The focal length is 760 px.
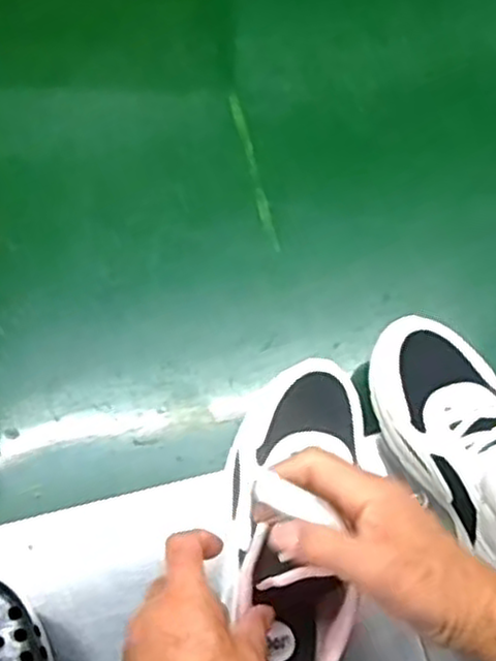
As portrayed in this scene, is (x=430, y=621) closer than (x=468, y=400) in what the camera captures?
Yes

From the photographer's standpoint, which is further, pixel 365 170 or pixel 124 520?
pixel 365 170

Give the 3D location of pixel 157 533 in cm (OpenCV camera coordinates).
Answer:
(-7.0, 15.7, 57.8)

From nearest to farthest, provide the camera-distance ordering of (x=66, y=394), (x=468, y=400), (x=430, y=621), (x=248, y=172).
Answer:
(x=430, y=621)
(x=468, y=400)
(x=66, y=394)
(x=248, y=172)

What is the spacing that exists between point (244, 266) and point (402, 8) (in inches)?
13.06

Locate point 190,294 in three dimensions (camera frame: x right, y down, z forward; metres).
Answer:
(-0.052, -0.031, 0.670)

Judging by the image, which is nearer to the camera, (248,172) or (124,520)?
(124,520)

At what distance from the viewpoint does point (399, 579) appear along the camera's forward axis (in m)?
0.396

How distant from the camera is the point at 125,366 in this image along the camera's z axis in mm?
644

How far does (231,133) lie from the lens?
727mm

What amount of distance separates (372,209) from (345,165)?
1.97 inches

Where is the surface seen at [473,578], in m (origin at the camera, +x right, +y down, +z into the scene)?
(0.117, 0.130, 0.399)

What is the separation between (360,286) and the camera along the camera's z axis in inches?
27.05

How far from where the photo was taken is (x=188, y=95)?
738 millimetres

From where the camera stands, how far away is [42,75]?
2.428 ft

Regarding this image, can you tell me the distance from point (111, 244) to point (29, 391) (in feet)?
0.489

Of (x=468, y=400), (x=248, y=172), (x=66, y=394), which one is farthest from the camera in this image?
(x=248, y=172)

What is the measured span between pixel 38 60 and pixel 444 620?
0.624m

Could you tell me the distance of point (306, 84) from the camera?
757 millimetres

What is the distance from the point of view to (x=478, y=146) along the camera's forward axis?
2.460 ft

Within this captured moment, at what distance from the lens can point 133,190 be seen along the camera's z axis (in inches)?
27.04

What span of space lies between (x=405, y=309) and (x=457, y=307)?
0.050 meters

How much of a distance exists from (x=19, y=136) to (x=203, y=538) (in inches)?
16.88
